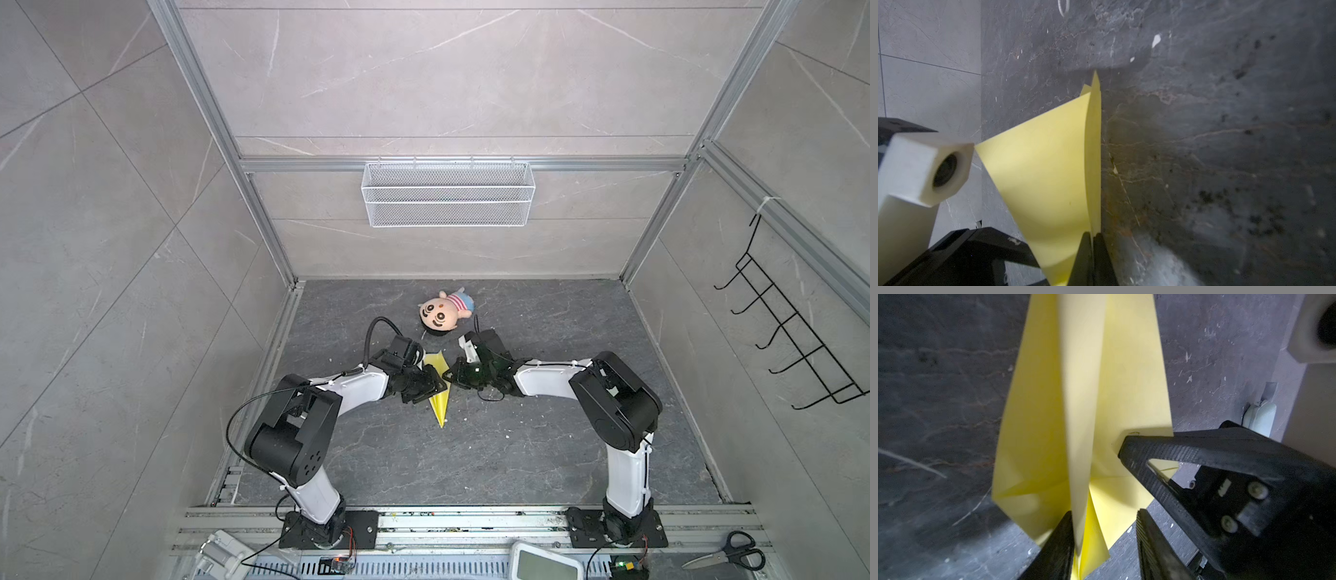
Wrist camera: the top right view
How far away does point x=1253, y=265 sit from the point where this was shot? 74 mm
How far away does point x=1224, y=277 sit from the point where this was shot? 80 mm
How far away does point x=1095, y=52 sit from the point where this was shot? 130 mm
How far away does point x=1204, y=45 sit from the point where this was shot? 82 mm
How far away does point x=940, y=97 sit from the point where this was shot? 415 mm
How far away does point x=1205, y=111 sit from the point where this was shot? 83 mm
